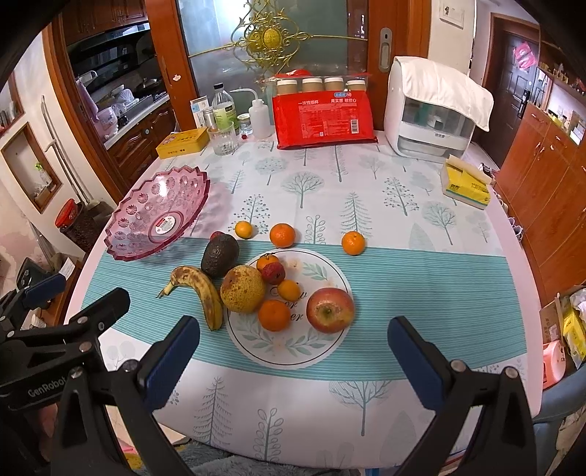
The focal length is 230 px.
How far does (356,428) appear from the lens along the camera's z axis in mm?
230

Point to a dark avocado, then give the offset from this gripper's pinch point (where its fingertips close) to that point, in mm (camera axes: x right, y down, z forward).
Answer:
(220,255), offset (-120, -32, 221)

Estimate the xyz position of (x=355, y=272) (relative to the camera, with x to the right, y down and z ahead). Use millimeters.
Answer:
(103, 34, 369)

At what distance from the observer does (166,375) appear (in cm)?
7.2

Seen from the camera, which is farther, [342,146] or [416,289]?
[342,146]

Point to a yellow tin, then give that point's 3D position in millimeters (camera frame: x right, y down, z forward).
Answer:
[182,143], at (-371, -363, 616)

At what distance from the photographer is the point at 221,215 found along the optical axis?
0.464m

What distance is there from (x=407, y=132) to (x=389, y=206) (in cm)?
24.0

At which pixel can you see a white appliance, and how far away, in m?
[432, 110], 0.416 m

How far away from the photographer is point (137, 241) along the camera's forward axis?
425mm

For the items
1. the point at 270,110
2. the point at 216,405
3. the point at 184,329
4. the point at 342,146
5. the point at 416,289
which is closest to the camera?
the point at 184,329

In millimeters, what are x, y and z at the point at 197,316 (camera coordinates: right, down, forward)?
(-161, 107, 340)

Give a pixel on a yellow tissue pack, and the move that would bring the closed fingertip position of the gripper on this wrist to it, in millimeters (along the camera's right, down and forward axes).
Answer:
[465,183], offset (423, -206, 285)

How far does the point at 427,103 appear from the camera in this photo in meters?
0.377

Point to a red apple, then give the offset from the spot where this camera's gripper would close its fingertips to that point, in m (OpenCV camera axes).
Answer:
[330, 309], offset (0.047, 0.039, 0.154)

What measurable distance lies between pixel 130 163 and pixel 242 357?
1.604 meters

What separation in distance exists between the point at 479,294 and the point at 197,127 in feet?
3.229

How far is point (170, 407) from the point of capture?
0.820 feet

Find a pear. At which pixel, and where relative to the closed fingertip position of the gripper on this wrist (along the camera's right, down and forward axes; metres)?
(243,289), offset (-0.072, 0.016, 0.174)

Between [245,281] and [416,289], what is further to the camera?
[416,289]

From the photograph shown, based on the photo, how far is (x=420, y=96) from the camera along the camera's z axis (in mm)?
372

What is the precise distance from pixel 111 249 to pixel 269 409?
422mm

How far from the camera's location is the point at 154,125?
1324mm
